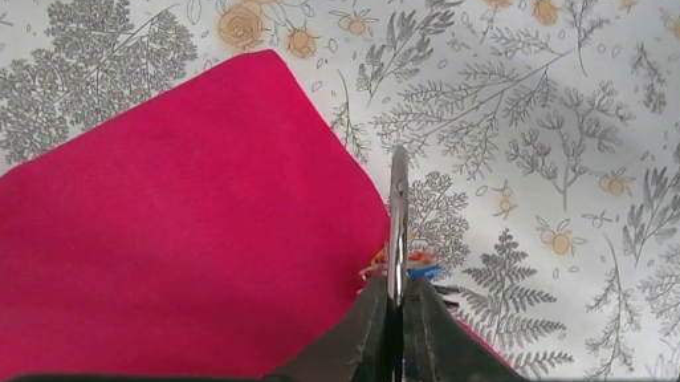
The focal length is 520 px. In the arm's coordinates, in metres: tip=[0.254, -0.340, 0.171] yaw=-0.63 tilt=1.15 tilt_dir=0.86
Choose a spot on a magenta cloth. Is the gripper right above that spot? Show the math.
Magenta cloth: at (195, 236)
Going straight down, the gripper lands at: (393, 289)
Offset right in the picture ≈ -0.086 m
Offset up in the picture ≈ 0.045 m
Picture right, in the arm's axes = (cos(yaw), sin(yaw)) = (cos(-0.63), sin(-0.63)) = (0.808, -0.589)
Picture up, in the arm's axes = (-sin(yaw), cos(yaw)) = (0.589, 0.808)
Move = offset right * picture right + offset up * picture up = -0.086 * (0.808, -0.589) + 0.045 * (0.589, 0.808) = (-0.043, 0.087) m
Target = tip + move = (0.254, -0.340) + (-0.043, 0.087) = (0.211, -0.253) m
Distance to move = sqrt((-0.043)^2 + 0.087^2) = 0.097 m
Lined up (within 0.02 m)? 0.097 >= 0.02, so no
